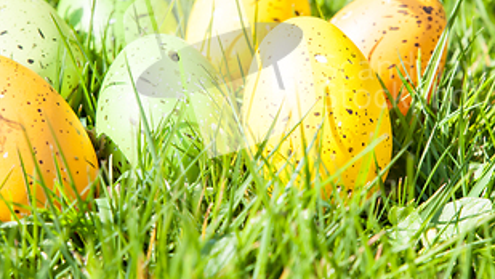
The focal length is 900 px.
Can you estimate how wide the easter egg at (316, 106) actually is in inches?
=> The real-world width of the easter egg at (316, 106) is close to 1.7 in.
How far does the easter egg at (316, 106) lie from the point of view of this shot in inches?
=> From the viewpoint of this photo, the easter egg at (316, 106) is 11.0 in away.
Estimate the real-world distance between the easter egg at (316, 106) and the green leaf at (441, 220). Report lengths in inches.
=> The straight-line distance between the easter egg at (316, 106) and the green leaf at (441, 220) is 2.1 in.
